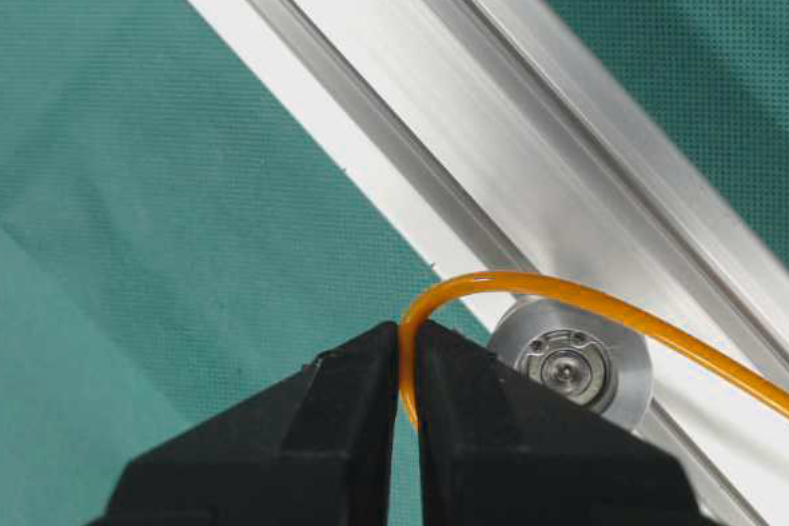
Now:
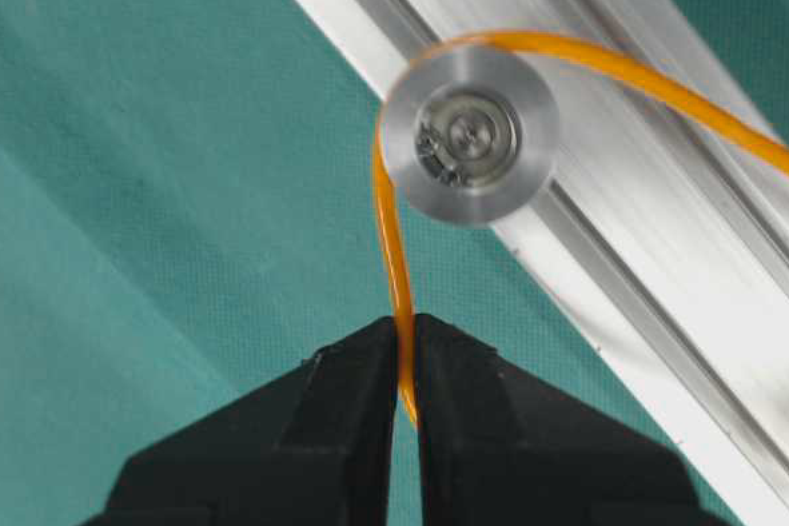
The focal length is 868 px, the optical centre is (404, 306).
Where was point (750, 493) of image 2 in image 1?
out of view
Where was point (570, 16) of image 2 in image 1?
[656, 235]
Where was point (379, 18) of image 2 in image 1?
[470, 236]
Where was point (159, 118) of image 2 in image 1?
[257, 310]
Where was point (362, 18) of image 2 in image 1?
[454, 237]
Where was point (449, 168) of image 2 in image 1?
hidden
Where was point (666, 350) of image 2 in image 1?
out of view
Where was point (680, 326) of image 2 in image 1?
[777, 525]
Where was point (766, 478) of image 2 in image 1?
out of view
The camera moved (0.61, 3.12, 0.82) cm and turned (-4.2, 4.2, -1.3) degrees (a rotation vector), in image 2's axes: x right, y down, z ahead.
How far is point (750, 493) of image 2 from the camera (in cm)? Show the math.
In image 1: out of view, so can't triangulate
Depth by eye ~ 19.9 cm
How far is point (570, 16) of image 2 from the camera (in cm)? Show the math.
In image 1: (656, 235)
Lens distortion: small
With the camera's turn undone = (656, 235) rotated by (4.2, -4.2, 1.3) degrees = (592, 177)
Shift in y = 177 - 16 = 161 px
Pixels from centre = 177 - 306 = -129 px
Depth = (focal length * move down - pixels from centre * move ahead) / shift = (868 * 3.12 - (-129) * 0.82) / 161 = (2708.16 - (-105.78)) / 161 = 2813.94 / 161 = 17.5 cm
